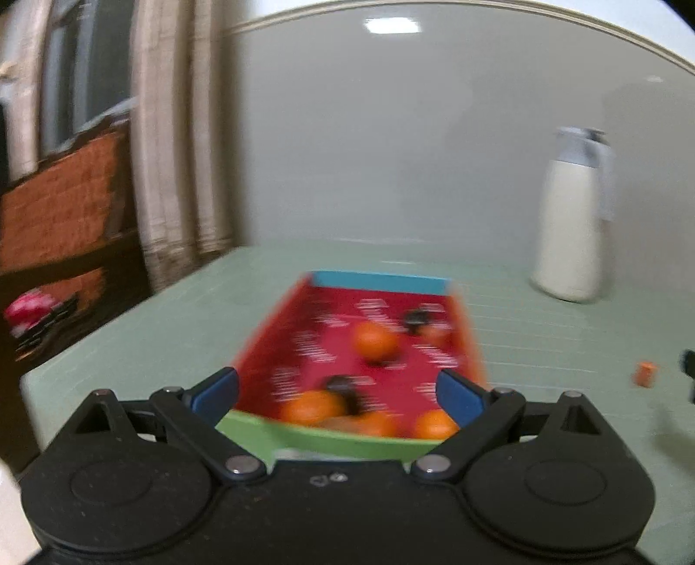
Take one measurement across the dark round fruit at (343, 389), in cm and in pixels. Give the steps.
Actual span ≈ 3.4 cm
Endpoints: (331, 376), (362, 409)
Span in pixels = √((362 − 331)² + (409 − 376)²) = 45 px
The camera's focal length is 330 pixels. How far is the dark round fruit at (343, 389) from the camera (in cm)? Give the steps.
Depth = focal length × actual span / span in pixels = 330 × 3.4 / 45 = 24.9 cm
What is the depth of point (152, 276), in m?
0.689
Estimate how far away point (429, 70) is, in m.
0.481
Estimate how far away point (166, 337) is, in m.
0.348
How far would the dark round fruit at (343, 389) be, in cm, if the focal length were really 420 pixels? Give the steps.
Depth = focal length × actual span / span in pixels = 420 × 3.4 / 45 = 31.7 cm
